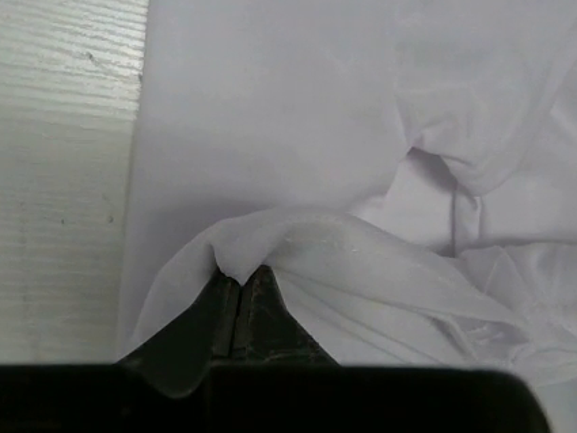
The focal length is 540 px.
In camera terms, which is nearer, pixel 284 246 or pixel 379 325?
pixel 284 246

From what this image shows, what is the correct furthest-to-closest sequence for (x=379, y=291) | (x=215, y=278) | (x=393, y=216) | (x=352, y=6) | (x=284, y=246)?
(x=393, y=216)
(x=352, y=6)
(x=379, y=291)
(x=284, y=246)
(x=215, y=278)

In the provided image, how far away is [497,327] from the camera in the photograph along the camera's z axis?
216 millimetres

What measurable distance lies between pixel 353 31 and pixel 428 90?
0.037 metres

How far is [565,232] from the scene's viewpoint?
0.818 feet

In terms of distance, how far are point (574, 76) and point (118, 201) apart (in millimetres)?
199

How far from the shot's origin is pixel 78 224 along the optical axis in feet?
0.651

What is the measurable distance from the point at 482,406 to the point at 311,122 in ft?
0.595

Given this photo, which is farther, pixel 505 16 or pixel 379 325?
pixel 505 16

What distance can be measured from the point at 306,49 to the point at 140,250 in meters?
0.100

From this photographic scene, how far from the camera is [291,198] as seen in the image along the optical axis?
213 mm

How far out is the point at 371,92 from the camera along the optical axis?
0.680ft

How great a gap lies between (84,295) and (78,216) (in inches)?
1.23

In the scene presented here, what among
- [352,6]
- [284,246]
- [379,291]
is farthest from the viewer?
[352,6]

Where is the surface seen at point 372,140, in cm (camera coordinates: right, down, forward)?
(3.3, -3.0, 21.1)

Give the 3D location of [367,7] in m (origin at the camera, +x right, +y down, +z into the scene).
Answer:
(0.030, -0.080, 0.206)

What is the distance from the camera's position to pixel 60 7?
0.184 metres

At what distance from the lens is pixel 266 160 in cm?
20.9

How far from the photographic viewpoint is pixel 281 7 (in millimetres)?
201

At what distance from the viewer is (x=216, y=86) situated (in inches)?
7.93

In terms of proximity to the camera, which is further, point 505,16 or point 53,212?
point 505,16

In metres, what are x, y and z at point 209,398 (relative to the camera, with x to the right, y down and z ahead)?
(-0.006, 0.014, 0.040)

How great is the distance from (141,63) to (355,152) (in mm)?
88
